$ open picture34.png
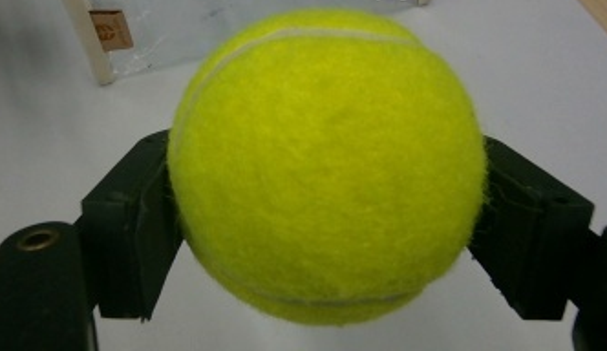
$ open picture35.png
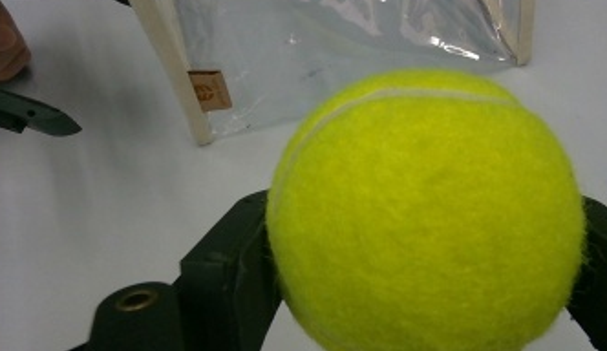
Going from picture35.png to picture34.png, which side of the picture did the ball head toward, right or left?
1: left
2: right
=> 1: left
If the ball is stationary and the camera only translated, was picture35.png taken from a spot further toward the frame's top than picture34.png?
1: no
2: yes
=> 2: yes
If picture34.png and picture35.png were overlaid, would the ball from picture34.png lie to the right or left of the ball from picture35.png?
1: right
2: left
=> 2: left
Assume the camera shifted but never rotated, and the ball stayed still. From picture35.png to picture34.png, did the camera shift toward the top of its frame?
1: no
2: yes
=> 1: no
